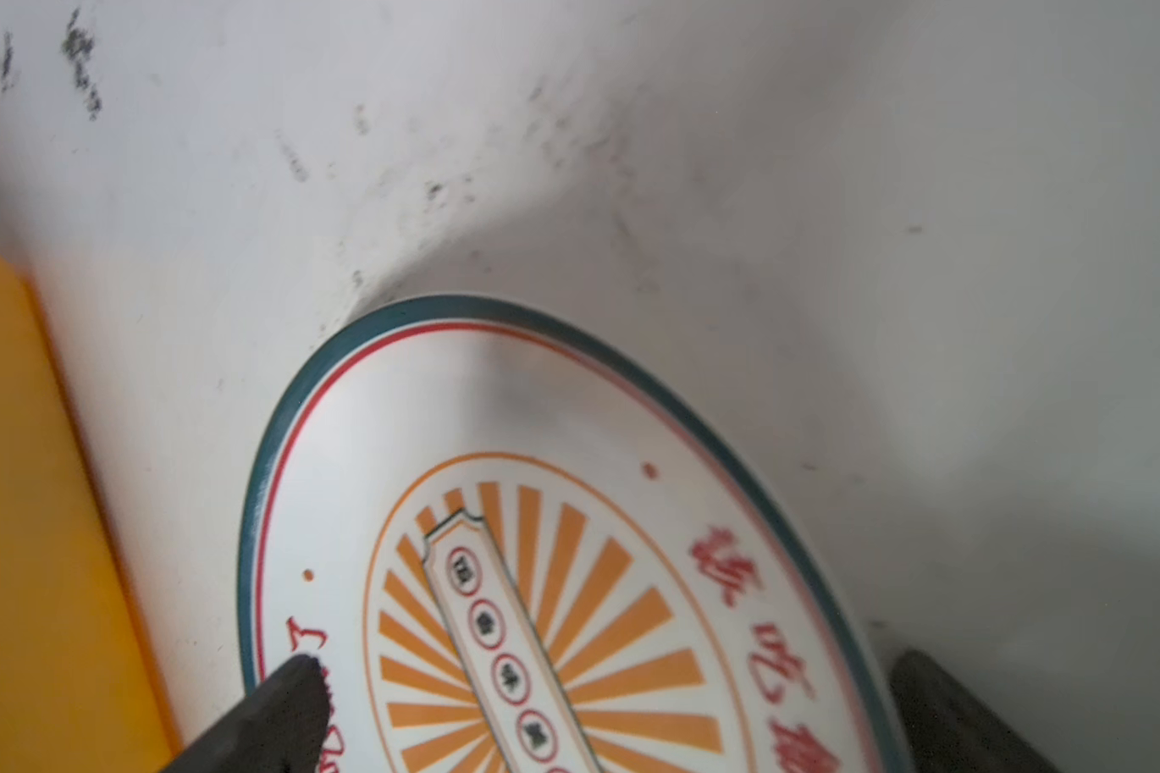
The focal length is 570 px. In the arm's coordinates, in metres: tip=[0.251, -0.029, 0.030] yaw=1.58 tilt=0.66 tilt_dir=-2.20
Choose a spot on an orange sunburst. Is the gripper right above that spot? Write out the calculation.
Orange sunburst: at (570, 604)
Where the gripper would land: (651, 640)
Gap right in the image ≈ -0.019 m
Gap up in the image ≈ 0.000 m
Image right, in the arm's axes = (cos(yaw), sin(yaw)) = (cos(1.58), sin(1.58)) = (-0.009, 1.000)
Image up, in the arm's axes = (-sin(yaw), cos(yaw)) = (-1.000, -0.009)
Move = gap right × image right + gap up × image up = -0.019 × (-0.009, 1.000) + 0.000 × (-1.000, -0.009) = (0.000, -0.019) m
New position = tip + move = (0.251, -0.029) + (0.000, -0.019) = (0.251, -0.048) m
Distance to move = √(0.000² + (-0.019)²) = 0.019 m
Lined up (within 0.02 m)? 0.019 < 0.02, so yes
